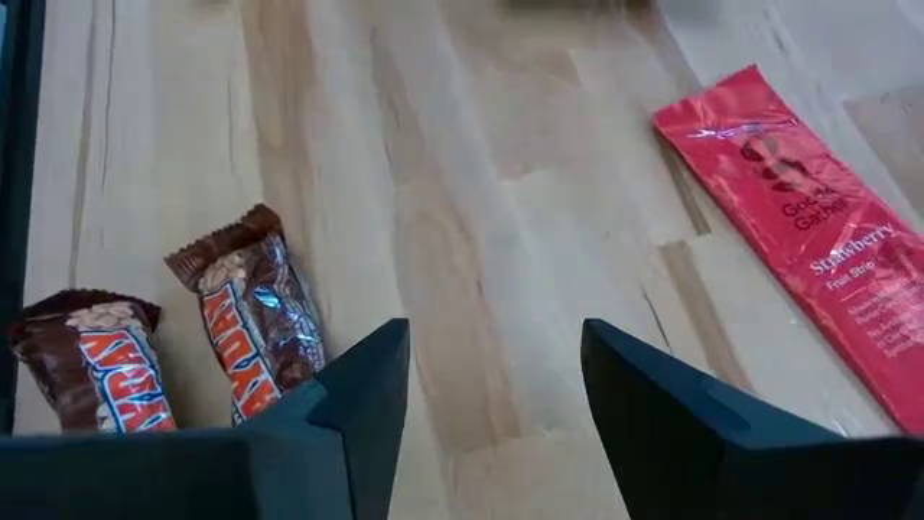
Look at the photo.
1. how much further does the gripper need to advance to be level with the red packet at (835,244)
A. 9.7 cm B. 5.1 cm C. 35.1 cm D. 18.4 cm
B.
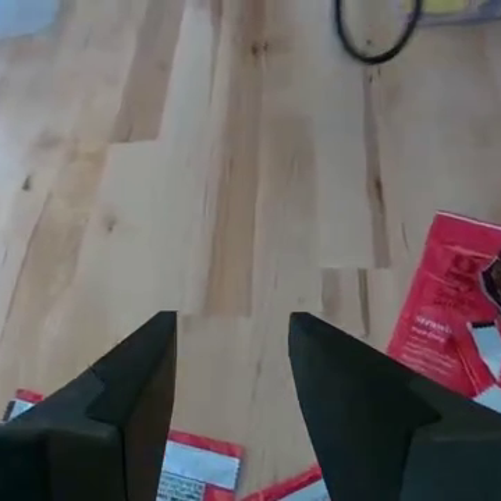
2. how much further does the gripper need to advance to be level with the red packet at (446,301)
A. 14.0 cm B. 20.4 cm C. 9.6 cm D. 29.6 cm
A.
